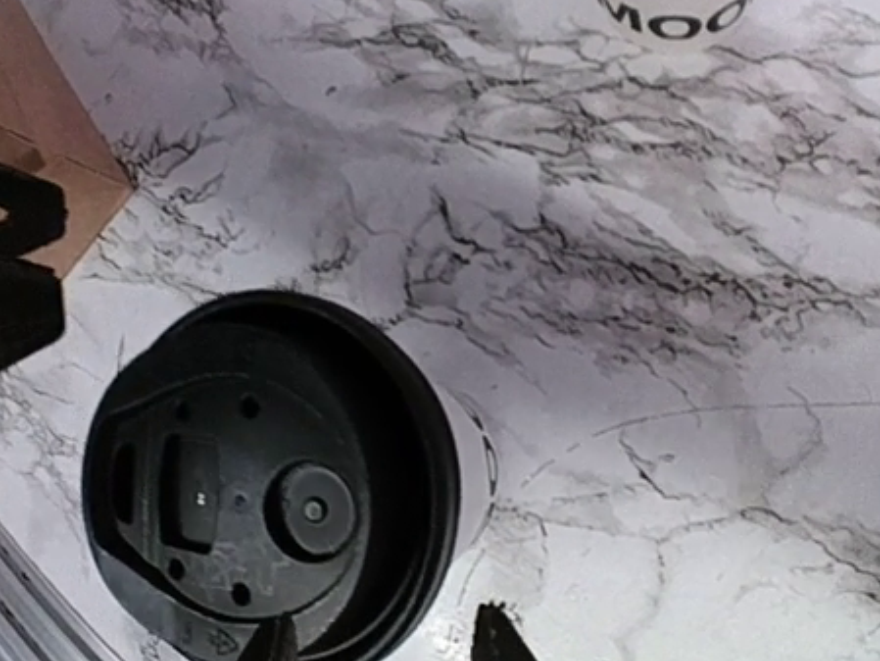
Assuming identical actual sizes, which would cover more pixels: the black lid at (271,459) or the marble?
(A) the marble
(B) the black lid

B

Camera's-eye view: which sideways move, right or left, would carry the gripper clear of the marble?
(A) right
(B) left

B

Does dragging the black lid rightward take it away from the middle of the image?
(A) yes
(B) no

B

Would the marble sit on the right once the photo is rotated through 180 degrees?
(A) yes
(B) no

B

Would the right arm have the shorter reach to the black lid, if arms stood at the photo's left and right edges?
(A) no
(B) yes

A

